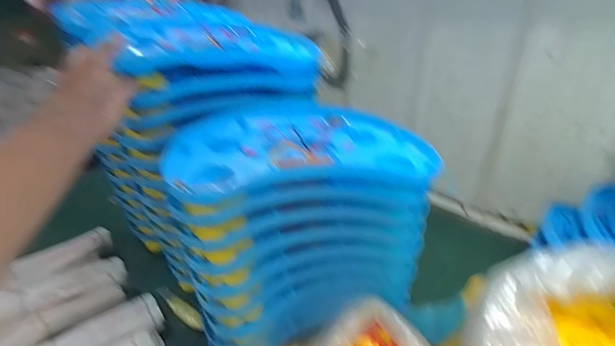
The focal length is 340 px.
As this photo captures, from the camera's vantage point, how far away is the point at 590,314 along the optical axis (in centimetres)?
45.6

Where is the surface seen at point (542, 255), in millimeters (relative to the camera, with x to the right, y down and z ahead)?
(290, 102, 420)

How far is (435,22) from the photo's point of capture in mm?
829

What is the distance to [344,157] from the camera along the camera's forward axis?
1.535ft

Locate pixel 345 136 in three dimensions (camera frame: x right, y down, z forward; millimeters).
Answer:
(56, -54, 508)

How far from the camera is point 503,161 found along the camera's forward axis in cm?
82.2

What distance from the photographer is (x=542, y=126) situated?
2.449 feet

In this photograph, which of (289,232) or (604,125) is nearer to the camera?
(289,232)

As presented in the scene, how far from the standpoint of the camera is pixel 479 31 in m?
0.78

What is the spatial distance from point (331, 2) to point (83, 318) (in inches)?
37.82

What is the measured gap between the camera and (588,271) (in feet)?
1.40

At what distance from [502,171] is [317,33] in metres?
0.64

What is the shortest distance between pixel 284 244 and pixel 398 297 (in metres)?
0.22

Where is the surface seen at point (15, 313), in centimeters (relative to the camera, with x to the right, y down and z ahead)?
(-43.9, 21.2, 51.3)

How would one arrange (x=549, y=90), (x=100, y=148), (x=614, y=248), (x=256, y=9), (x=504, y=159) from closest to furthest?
1. (x=614, y=248)
2. (x=100, y=148)
3. (x=549, y=90)
4. (x=504, y=159)
5. (x=256, y=9)

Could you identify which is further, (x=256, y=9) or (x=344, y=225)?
(x=256, y=9)

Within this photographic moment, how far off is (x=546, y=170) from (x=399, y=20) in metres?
0.51

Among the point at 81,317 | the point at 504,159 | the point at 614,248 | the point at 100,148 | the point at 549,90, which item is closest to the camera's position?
the point at 614,248

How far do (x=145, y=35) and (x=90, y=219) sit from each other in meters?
0.54

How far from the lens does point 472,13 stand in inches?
30.40

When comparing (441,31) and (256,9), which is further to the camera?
(256,9)

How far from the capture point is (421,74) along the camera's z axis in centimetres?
89.0

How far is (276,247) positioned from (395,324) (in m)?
0.18
